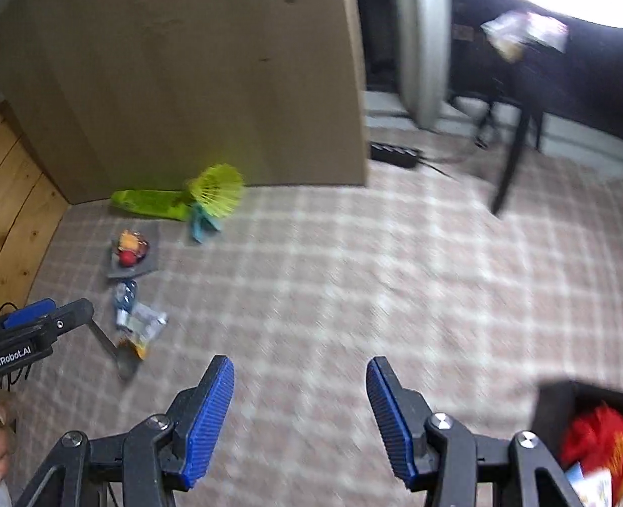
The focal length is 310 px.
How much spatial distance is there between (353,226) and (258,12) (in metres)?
0.23

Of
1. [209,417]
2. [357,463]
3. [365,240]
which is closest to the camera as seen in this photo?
[209,417]

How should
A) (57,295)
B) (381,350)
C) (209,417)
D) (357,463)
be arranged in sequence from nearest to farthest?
(209,417) → (357,463) → (381,350) → (57,295)

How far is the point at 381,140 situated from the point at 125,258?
1.175 ft

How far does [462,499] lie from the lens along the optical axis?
1.64 inches

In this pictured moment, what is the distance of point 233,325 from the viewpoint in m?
0.29

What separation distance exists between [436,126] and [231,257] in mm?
311

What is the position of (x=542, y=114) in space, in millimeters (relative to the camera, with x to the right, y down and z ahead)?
(288, -180, 279)

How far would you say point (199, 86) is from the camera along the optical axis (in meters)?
0.28

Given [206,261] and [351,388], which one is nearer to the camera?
[351,388]

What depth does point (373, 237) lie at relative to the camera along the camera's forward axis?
1.012 feet

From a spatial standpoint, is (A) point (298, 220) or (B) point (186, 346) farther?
(A) point (298, 220)

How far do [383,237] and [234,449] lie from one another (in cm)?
24.8

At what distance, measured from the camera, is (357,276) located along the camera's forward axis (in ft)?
0.96

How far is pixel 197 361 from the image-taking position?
279 mm

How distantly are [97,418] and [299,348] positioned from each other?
26.3 centimetres

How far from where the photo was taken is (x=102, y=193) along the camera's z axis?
1.415ft

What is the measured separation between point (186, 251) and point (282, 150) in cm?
16.2

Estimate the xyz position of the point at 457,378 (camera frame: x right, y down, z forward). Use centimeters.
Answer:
(12.6, 10.3, 22.7)

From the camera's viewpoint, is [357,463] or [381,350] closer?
[357,463]

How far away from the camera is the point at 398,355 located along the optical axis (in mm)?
248

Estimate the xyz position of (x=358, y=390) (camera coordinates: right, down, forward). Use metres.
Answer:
(0.041, 0.114, 0.240)

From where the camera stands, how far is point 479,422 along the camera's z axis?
0.20 metres
